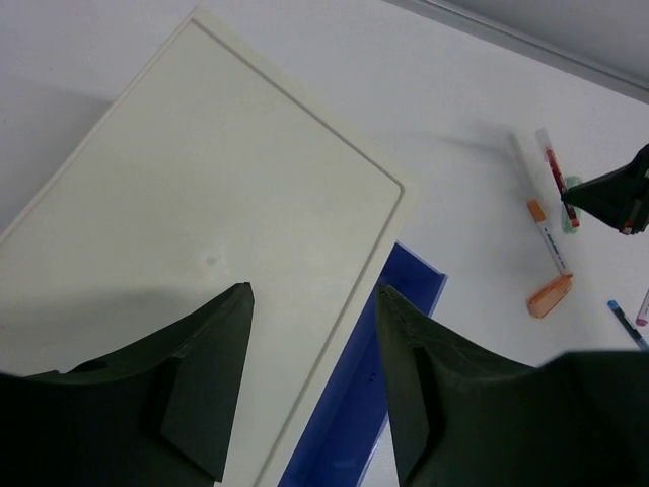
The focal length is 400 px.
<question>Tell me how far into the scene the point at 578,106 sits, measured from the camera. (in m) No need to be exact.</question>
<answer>Close to 0.61 m.</answer>
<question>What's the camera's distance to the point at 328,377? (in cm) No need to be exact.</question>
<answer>Somewhere near 22 cm.</answer>
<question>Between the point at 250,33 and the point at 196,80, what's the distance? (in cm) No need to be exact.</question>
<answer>I get 23 cm.</answer>
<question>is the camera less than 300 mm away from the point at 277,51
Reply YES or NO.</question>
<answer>NO.</answer>
